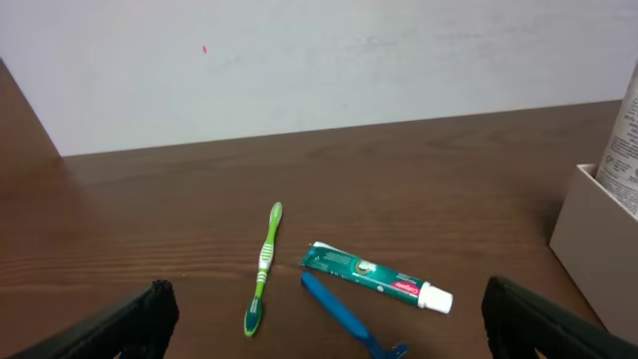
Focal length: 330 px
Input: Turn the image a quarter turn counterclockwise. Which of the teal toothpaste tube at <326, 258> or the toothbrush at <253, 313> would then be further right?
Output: The toothbrush.
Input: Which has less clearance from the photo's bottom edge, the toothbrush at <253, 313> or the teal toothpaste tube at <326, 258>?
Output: The toothbrush.
